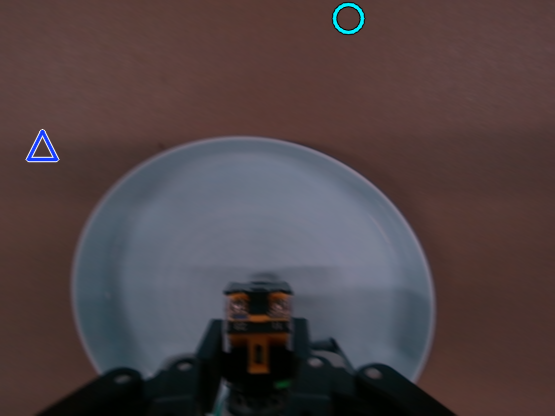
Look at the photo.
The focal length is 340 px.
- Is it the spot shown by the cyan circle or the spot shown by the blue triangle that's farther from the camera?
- The spot shown by the blue triangle, I'd say.
